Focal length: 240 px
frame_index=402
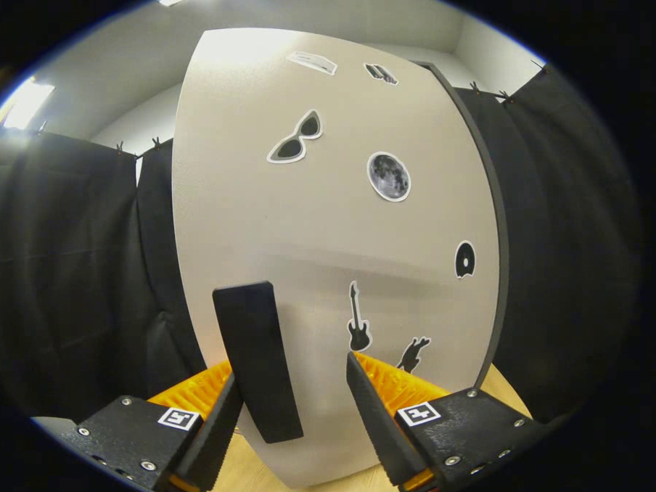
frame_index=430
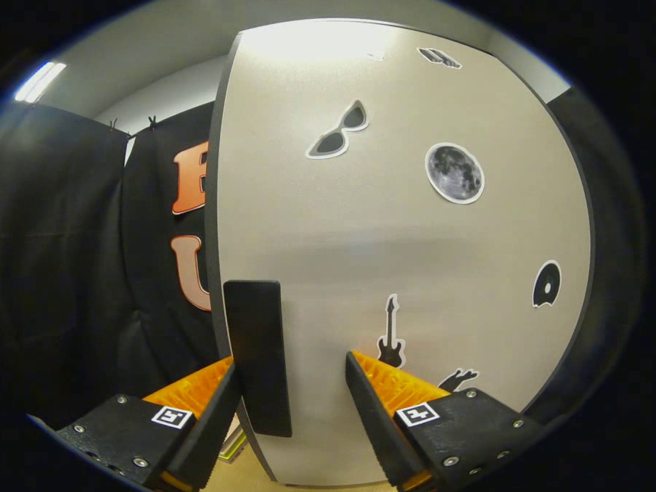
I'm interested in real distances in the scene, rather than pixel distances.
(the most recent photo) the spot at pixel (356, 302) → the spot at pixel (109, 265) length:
94.4 centimeters
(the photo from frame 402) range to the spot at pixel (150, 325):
73.1 centimeters
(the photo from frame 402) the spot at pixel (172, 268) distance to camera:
79.7 centimeters
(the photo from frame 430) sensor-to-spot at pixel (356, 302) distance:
15.1 centimeters
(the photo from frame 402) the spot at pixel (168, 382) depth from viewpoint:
68.0 centimeters
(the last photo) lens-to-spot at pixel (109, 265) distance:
60.6 centimeters
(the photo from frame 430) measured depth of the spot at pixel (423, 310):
14.7 centimeters
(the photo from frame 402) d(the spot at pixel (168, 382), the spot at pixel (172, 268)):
58.1 centimeters
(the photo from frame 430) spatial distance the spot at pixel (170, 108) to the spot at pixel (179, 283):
105.9 centimeters
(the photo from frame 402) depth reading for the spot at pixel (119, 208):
74.4 centimeters
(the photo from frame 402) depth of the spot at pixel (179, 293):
78.2 centimeters
